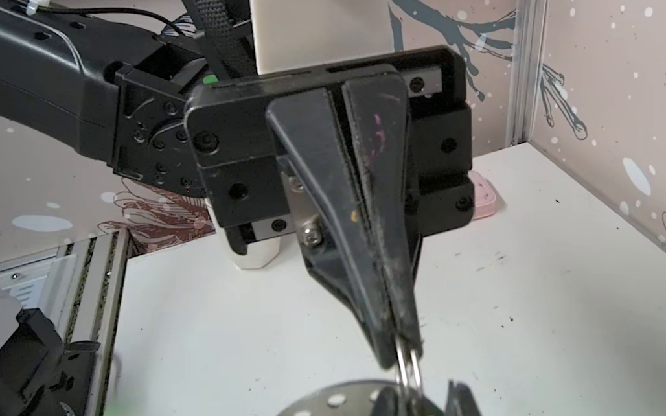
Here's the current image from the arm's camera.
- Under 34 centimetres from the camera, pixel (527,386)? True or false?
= false
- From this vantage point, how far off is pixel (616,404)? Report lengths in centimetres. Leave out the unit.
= 42.4
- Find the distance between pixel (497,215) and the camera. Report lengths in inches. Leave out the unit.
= 26.2
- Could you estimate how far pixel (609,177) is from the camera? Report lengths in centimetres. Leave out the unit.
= 66.2
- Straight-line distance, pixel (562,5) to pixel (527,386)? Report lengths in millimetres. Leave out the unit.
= 572
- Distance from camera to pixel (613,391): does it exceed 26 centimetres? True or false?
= true
